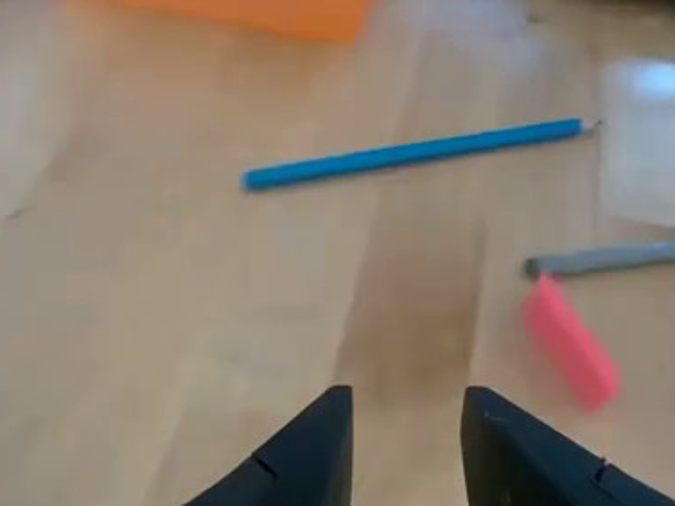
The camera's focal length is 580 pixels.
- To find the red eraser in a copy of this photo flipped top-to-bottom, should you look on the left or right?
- right
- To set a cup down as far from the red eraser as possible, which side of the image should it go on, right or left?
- left
